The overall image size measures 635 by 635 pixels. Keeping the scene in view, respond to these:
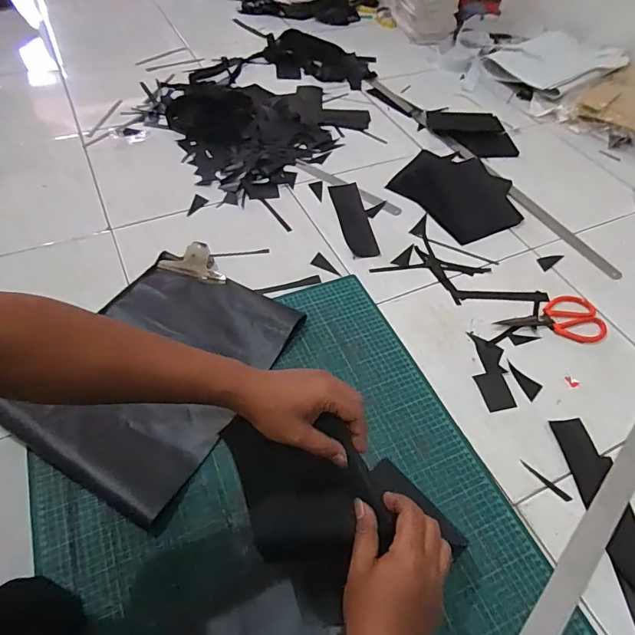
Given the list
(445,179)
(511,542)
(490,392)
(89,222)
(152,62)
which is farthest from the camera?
(152,62)

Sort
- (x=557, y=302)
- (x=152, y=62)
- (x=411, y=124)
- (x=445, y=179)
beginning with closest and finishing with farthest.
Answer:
(x=557, y=302)
(x=445, y=179)
(x=411, y=124)
(x=152, y=62)

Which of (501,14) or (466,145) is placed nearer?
(466,145)

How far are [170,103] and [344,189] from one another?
1.916ft

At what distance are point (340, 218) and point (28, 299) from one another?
74.3cm

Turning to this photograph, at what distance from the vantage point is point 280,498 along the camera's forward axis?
18.73 inches

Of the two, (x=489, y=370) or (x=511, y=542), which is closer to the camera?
(x=511, y=542)

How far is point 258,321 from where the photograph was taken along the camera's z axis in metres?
0.796

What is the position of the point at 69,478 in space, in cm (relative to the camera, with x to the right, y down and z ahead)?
(-34.1, 22.2, 62.6)

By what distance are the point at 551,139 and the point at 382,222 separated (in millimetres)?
652

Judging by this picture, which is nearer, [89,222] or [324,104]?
[89,222]

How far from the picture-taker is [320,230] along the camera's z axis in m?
0.988

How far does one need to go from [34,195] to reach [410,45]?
1.367 metres

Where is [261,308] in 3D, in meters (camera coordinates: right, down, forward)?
(-0.101, -0.016, 0.814)

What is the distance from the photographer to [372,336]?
81.9cm

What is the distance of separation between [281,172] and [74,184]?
0.466 m

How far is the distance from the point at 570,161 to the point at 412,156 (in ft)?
1.416

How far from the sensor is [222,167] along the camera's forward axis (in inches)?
43.51

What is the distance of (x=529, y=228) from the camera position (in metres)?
1.029

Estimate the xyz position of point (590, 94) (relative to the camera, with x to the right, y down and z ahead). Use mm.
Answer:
(797, -649, 1326)

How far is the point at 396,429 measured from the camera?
71.0 centimetres

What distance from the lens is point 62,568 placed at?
570 millimetres

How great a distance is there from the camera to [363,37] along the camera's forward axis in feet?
5.640
